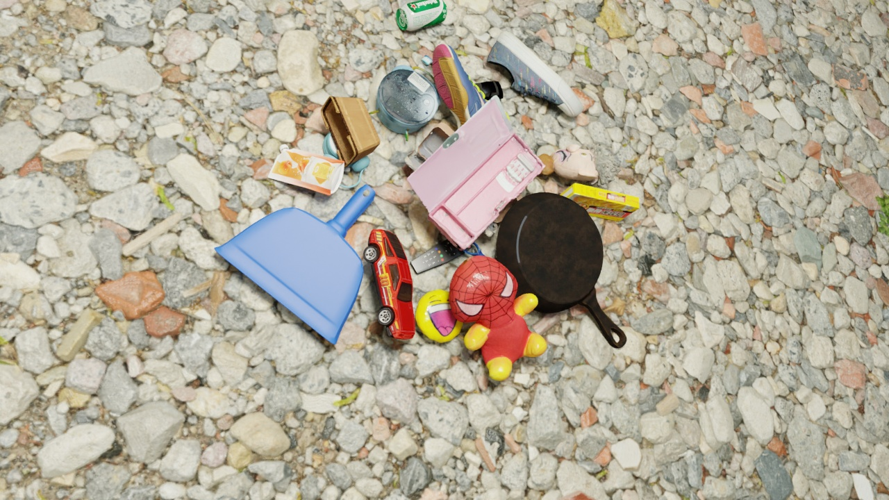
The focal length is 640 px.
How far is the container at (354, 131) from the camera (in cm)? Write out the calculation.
Edges: (330, 96), (357, 160)
True span ≈ 12.1 cm
Apparent span = √((357 - 330)² + (160 - 96)²) = 69 px
Depth = focal length · true span / apparent span = 640 · 12.1 / 69 = 112.2 cm
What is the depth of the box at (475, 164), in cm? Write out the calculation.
Edges: (431, 221), (519, 136)
True span ≈ 21.7 cm
Apparent span = √((519 - 431)² + (221 - 136)²) = 122 px
Depth = focal length · true span / apparent span = 640 · 21.7 / 122 = 113.8 cm
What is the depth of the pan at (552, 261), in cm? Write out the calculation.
Edges: (574, 201), (609, 344)
True span ≈ 27.7 cm
Apparent span = √((609 - 574)² + (344 - 201)²) = 147 px
Depth = focal length · true span / apparent span = 640 · 27.7 / 147 = 120.6 cm
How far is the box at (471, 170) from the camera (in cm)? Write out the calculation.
Edges: (430, 219), (519, 137)
True span ≈ 22.7 cm
Apparent span = √((519 - 430)² + (219 - 137)²) = 121 px
Depth = focal length · true span / apparent span = 640 · 22.7 / 121 = 120.1 cm
